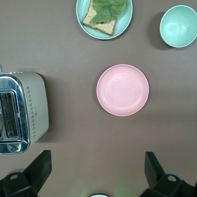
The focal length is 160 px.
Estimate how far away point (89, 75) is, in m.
0.622
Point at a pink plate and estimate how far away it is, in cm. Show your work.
Pixel: (122, 89)
Opposite edges: (96, 90), (149, 90)
Apparent size = 149 - 96 = 53 px
Physical size ~ 20.2 cm
Distance from the camera = focal length * physical size / apparent size = 160 * 20.2 / 53 = 61.0 cm
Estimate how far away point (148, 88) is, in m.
0.610
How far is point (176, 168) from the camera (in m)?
0.681
